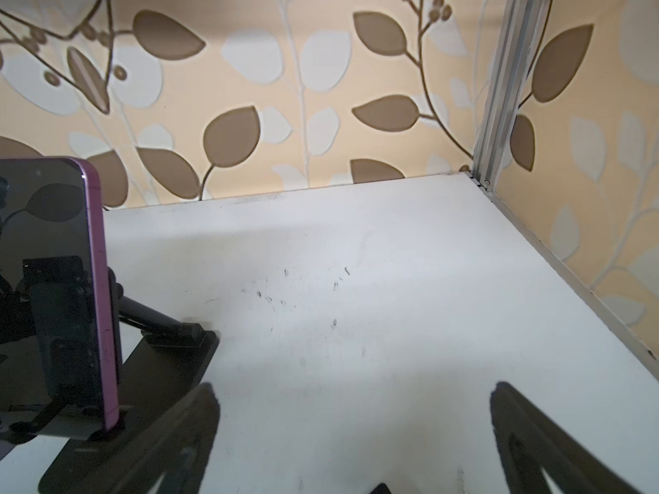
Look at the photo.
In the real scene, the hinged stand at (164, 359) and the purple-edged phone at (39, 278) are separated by 4.7 inches, point to point.
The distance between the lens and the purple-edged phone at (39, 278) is 6.5 inches.
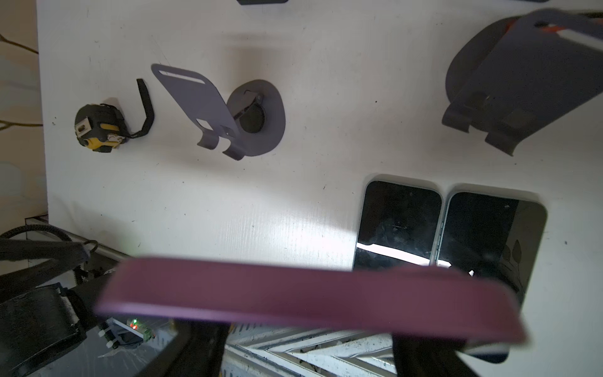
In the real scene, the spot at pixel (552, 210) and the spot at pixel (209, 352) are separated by 10.3 inches, point to point.
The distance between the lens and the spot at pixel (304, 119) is 9.4 inches.
